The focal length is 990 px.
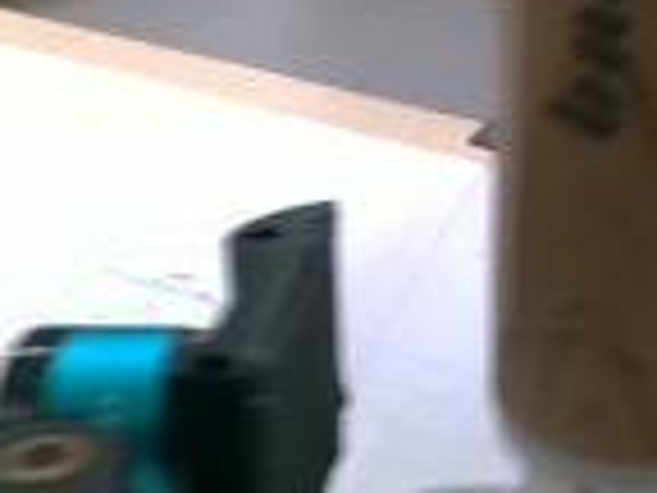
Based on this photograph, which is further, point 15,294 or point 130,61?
point 130,61

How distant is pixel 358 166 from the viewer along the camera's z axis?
52.8cm

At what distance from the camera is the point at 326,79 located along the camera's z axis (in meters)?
2.40

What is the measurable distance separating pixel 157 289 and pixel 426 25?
2597 millimetres

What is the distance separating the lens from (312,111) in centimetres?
61.5

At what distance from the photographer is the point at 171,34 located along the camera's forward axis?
2559 millimetres

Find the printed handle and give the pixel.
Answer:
[641,79]

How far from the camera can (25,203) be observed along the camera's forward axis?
46.1cm

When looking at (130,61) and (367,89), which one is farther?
(367,89)

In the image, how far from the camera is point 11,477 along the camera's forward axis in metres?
0.07

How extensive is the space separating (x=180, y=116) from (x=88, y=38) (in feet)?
0.54

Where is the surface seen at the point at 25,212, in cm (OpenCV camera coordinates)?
(-13.1, -1.5, 45.3)

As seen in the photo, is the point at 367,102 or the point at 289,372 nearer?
the point at 289,372

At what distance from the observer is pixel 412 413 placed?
354mm

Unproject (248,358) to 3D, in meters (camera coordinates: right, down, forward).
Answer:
(-0.006, 0.009, 0.080)

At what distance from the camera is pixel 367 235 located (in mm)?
465

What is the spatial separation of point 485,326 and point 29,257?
18.9 cm
